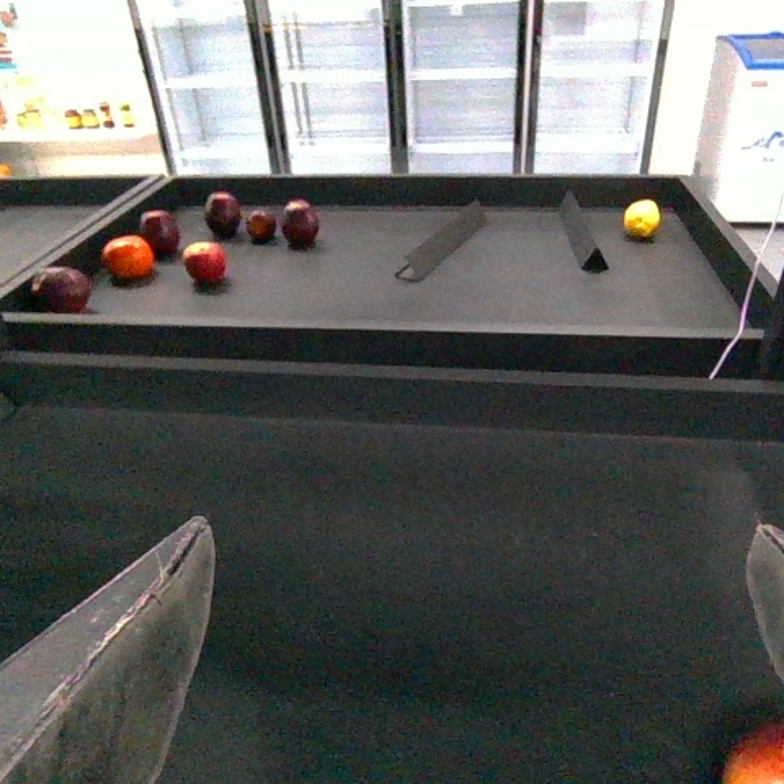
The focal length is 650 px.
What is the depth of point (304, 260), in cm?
124.7
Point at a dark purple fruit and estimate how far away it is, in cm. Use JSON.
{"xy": [62, 289], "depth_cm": 102.0}
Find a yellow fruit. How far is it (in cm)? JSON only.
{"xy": [642, 218], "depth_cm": 127.7}
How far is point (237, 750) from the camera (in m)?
0.463
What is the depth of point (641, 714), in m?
0.479
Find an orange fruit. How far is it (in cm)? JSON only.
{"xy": [128, 257], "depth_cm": 114.4}
